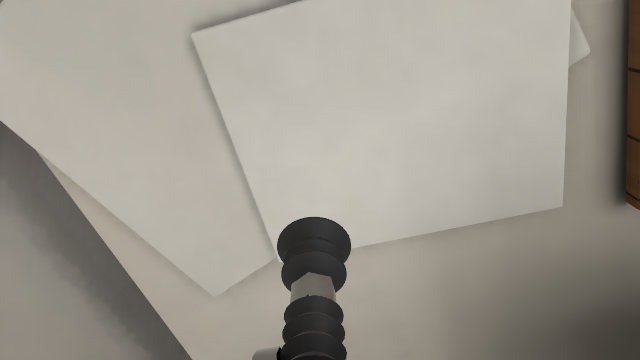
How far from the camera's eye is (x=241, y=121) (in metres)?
0.242

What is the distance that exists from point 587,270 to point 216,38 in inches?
14.38

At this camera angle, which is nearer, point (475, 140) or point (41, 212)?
point (475, 140)

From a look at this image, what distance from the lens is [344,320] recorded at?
364 mm

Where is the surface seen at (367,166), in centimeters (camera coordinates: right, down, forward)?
(3.3, -0.9, 25.5)

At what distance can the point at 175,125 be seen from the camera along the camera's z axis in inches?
9.96

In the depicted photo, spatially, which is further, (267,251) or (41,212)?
(41,212)

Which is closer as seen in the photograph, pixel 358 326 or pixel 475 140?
pixel 475 140

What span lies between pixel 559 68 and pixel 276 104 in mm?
177

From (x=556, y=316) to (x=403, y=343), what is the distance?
0.151 meters

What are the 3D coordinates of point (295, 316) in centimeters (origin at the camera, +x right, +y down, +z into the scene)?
(-0.6, 3.5, 9.4)

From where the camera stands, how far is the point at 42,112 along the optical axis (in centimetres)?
25.0

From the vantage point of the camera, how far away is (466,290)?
34.4 cm

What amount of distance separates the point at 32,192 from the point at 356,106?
293mm

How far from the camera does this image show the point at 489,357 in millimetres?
384

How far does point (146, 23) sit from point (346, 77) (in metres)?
0.127

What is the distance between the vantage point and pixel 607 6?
0.235 meters

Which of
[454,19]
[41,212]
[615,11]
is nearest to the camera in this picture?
[454,19]

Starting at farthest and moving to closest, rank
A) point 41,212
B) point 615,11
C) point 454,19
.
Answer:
point 41,212 > point 615,11 > point 454,19

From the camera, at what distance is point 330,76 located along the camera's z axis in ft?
0.749

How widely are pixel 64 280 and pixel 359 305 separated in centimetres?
26.9

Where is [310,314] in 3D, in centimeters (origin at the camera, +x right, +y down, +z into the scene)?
(-0.2, 3.3, 8.9)

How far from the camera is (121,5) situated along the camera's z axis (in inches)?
8.65
